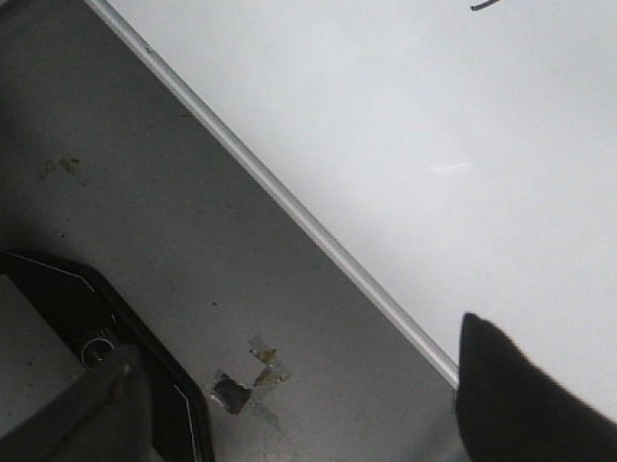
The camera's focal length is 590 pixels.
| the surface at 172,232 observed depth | 44.5 in |
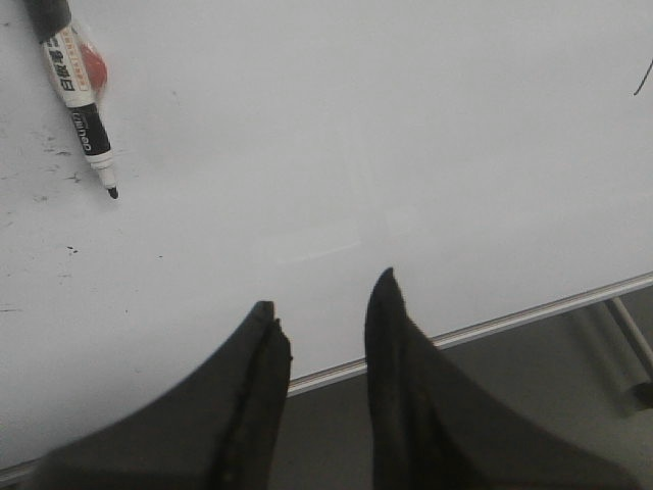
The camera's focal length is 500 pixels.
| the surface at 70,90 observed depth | 10.3 in |
